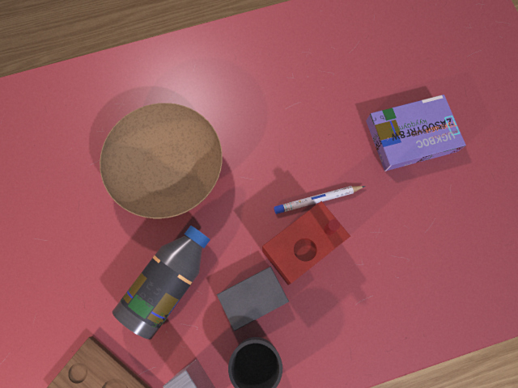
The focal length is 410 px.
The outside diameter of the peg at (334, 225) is 0.012 meters.
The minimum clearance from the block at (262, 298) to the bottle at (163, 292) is 0.031 meters.
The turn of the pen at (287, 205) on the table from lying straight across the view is 15 deg.
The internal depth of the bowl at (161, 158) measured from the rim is 0.043 meters.
